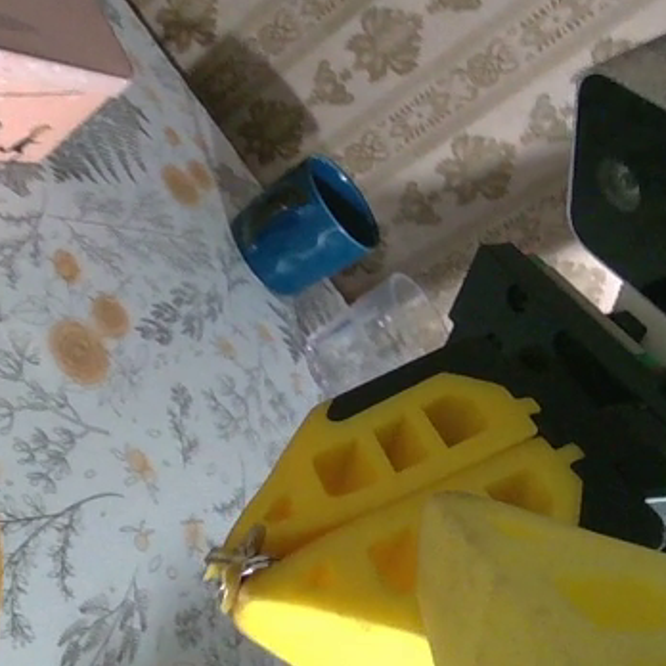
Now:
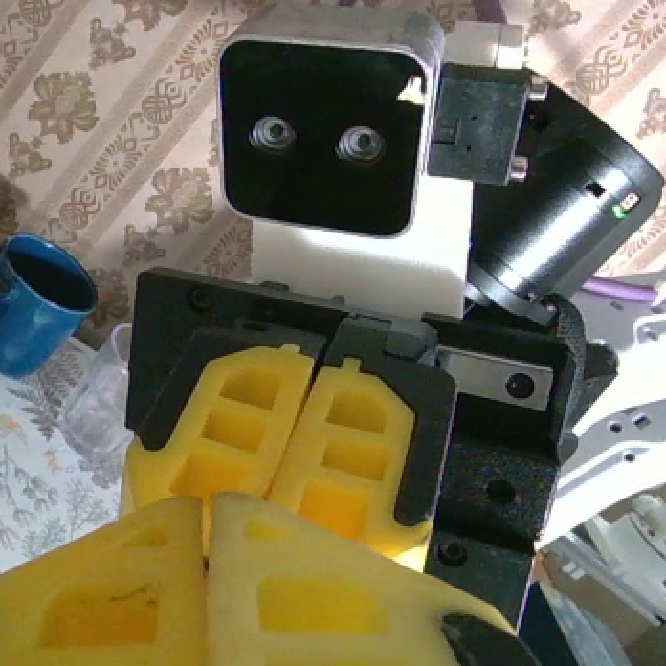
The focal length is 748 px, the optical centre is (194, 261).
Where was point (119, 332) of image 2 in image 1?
[398, 281]
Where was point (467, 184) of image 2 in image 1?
out of view
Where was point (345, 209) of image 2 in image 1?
moved
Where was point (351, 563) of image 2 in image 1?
on the gripper
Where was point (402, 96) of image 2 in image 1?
moved
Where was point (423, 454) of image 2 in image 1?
moved
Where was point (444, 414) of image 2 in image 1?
moved
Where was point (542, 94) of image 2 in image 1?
moved
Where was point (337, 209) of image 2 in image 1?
moved
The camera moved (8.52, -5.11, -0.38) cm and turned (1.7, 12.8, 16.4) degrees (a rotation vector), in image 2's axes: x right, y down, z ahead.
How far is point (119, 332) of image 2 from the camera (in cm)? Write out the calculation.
Same point in image 1: (398, 281)
Lens distortion: small
Corrected for the turn = (398, 281) rotated by (-1.7, -12.8, -16.4) degrees = (229, 269)
Parallax in x = 229 - 119 = 110 px
Pixels from centre = 229 - 194 = 35 px
Depth = (focal length * move right - pixels from centre * move ahead) / parallax = (748 * 8.52 - 35 * (-0.38)) / 110 = (6372.96 - (-13.3)) / 110 = 6386.26 / 110 = 58.1 cm
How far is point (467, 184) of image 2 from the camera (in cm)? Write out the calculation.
Same point in image 1: out of view, so can't triangulate
Depth ~ 15.6 cm
